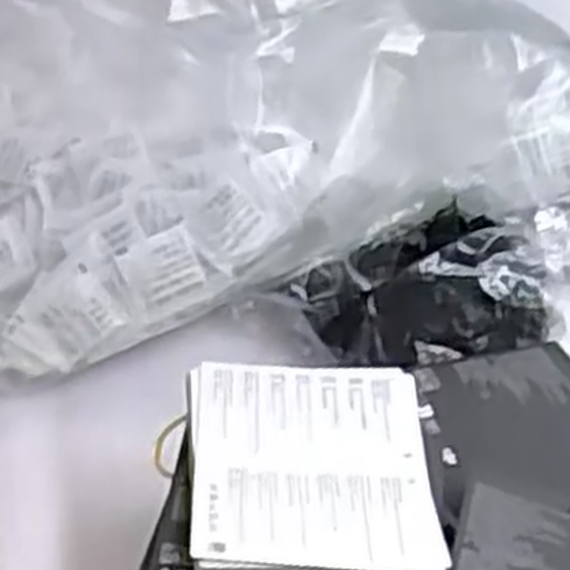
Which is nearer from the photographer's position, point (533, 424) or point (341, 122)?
point (533, 424)

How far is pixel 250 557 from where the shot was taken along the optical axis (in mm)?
399

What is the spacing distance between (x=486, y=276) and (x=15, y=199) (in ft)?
0.812

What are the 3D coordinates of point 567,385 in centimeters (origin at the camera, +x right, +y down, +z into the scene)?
(13.2, 4.7, 53.3)

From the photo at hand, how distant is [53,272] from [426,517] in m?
0.232

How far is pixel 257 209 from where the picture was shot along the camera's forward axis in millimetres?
575

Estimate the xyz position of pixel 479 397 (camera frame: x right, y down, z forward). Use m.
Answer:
(0.090, 0.053, 0.524)

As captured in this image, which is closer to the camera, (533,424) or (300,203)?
(533,424)

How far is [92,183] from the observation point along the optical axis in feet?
1.880

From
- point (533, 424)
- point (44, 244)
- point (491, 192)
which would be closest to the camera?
point (533, 424)

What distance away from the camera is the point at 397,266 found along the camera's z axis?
0.574 metres

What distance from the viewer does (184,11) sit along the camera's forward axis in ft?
2.337

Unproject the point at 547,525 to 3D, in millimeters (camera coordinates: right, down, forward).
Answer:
(107, 99, 463)

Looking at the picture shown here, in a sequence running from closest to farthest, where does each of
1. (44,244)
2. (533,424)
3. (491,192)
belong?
(533,424), (44,244), (491,192)

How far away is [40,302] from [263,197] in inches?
5.13

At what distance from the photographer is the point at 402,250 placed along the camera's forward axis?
58.3 centimetres

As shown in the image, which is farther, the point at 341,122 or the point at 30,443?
the point at 341,122

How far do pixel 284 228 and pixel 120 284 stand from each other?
93 mm

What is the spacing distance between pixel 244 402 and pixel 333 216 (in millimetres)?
171

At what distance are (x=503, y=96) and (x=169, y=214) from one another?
0.735ft

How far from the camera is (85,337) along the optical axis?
21.48 inches

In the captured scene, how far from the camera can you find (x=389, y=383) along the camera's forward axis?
471mm

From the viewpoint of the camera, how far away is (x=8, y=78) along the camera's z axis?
0.625 meters
